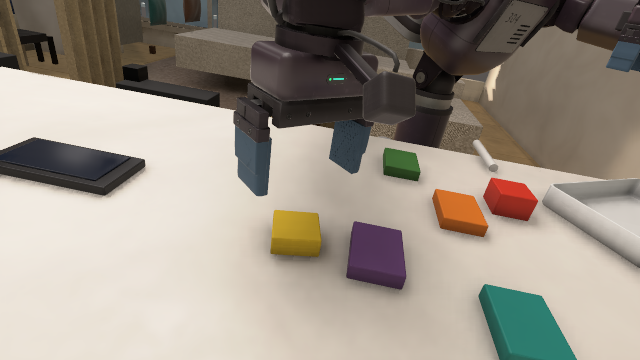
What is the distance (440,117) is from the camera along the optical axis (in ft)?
3.56

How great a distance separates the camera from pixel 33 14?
12.673 ft

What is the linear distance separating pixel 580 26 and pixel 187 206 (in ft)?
3.67

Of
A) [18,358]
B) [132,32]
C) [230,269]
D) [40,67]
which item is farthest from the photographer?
[132,32]

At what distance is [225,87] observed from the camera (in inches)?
148.36

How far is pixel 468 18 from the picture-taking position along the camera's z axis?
81.0 cm

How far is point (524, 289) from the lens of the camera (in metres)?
0.35

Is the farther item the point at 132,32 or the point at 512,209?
the point at 132,32

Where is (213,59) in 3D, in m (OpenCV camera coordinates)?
(-1.038, -1.174, 3.346)

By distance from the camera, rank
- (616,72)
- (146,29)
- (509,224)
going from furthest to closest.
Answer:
(146,29), (616,72), (509,224)

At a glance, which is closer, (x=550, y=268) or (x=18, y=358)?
(x=18, y=358)

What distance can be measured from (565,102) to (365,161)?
3097mm

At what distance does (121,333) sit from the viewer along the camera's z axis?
0.25 m

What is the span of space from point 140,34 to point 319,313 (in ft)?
16.01

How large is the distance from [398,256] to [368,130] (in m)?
0.13

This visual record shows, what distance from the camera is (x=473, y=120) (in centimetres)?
220.3

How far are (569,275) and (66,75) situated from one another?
13.984ft

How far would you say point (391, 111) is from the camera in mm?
190

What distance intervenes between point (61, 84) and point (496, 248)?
2.727ft

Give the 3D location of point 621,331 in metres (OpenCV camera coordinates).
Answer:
(0.284, 0.143, 0.323)

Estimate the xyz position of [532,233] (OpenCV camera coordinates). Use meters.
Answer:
(0.280, 0.070, 0.452)

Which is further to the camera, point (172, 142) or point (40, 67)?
point (40, 67)

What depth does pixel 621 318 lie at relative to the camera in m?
0.34
